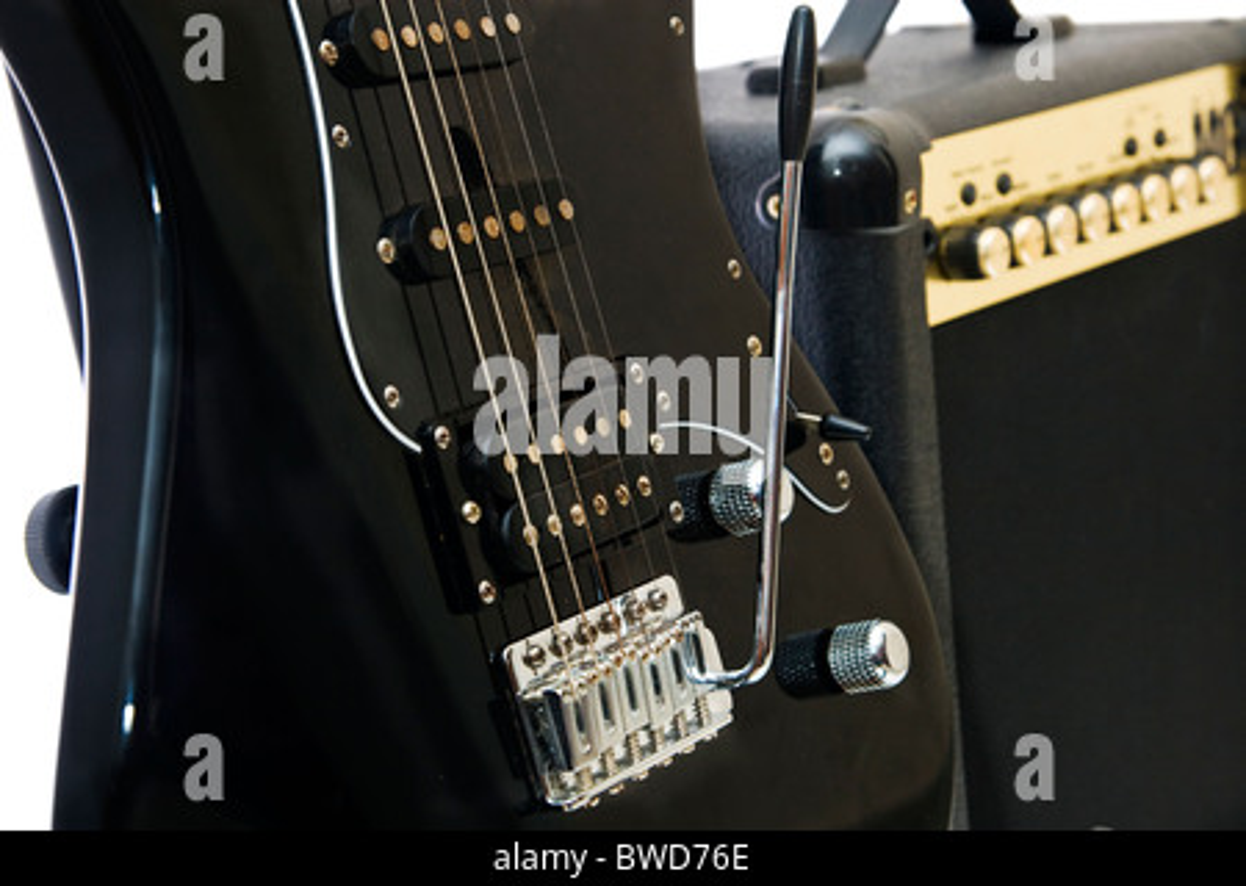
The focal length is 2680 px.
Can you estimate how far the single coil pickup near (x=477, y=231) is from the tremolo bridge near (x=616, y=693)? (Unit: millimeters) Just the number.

141

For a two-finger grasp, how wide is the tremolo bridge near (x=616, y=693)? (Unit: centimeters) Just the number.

6.6

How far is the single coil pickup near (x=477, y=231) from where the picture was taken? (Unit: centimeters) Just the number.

78.1

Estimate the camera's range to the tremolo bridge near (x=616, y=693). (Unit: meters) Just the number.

0.785

